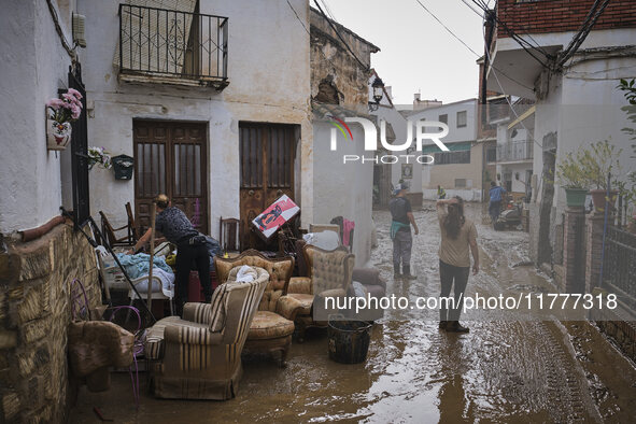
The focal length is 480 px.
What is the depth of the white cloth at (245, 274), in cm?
485.0
